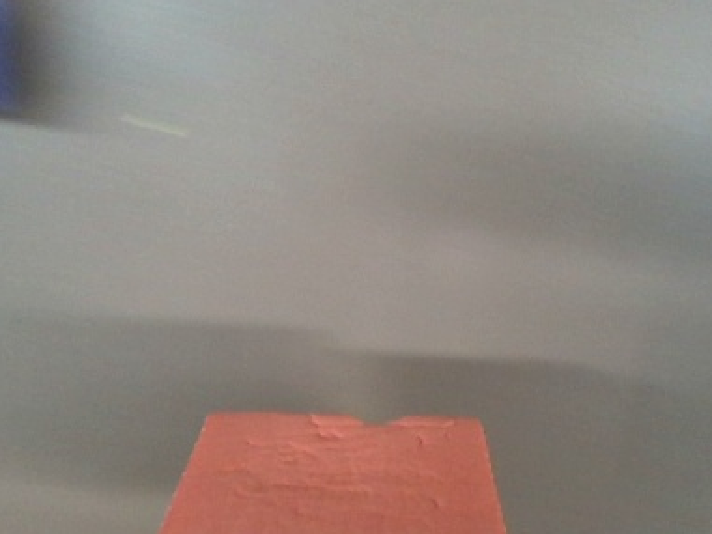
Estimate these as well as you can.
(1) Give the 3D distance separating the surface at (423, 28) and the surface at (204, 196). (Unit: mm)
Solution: 83 mm
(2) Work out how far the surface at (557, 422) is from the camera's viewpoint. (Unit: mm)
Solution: 241 mm
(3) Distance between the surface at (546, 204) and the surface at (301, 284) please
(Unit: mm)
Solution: 82 mm
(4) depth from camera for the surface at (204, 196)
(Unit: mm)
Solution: 232 mm
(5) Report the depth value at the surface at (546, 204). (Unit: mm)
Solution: 226 mm
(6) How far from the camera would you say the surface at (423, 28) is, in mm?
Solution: 217 mm
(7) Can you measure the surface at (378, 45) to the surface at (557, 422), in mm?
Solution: 135 mm
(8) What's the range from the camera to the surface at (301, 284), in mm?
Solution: 237 mm
